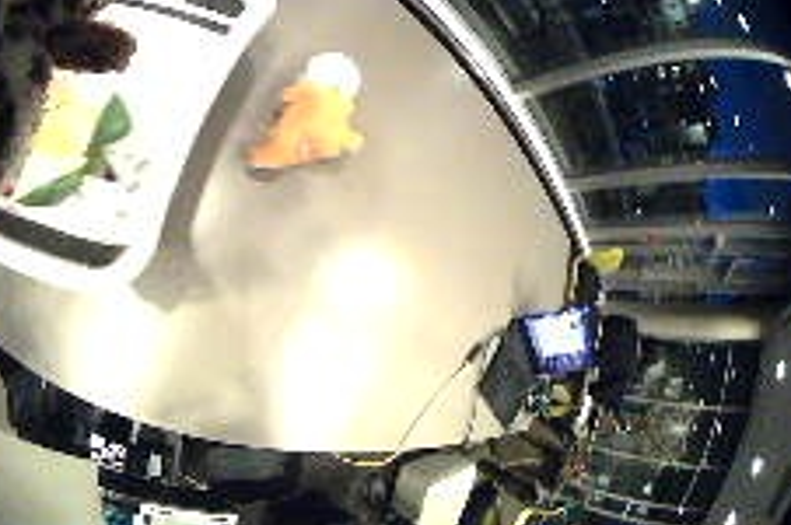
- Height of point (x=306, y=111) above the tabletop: 8 cm
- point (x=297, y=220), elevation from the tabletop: 0 cm
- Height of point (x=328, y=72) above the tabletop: 8 cm
